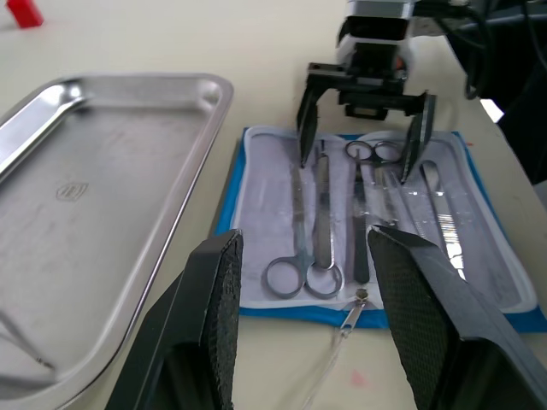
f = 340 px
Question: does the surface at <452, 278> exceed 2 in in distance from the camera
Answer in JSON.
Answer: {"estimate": true}

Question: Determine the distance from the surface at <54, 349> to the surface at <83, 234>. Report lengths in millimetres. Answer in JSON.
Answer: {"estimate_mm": 85}

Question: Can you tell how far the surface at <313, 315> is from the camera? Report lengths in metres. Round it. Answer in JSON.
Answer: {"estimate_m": 0.18}

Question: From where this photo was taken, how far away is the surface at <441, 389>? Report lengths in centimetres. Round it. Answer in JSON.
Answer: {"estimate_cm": 6}

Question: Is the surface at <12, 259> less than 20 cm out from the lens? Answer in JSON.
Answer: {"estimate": false}

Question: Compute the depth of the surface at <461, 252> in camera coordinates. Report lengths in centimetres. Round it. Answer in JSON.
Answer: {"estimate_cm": 20}

